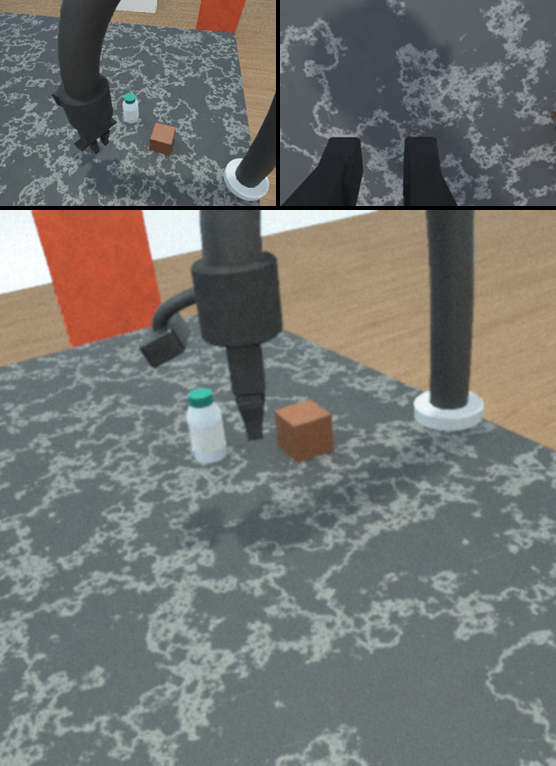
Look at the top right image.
Operator: Is the point at (524, 201) in excess of 0.5 m from the lens?
[1] No
[2] Yes
Robot: 1
Operator: What's the range from the camera to the point at (504, 22)?
[1] 1.544 m
[2] 0.384 m
[3] 0.192 m
[4] 0.770 m
Robot: 3
Operator: If I'm looking through this camera, how far away is the point at (524, 191)?
[1] 0.139 m
[2] 0.469 m
[3] 0.256 m
Robot: 3
Operator: The point at (401, 53) is how far from the camera?
[1] 0.200 m
[2] 0.291 m
Robot: 1
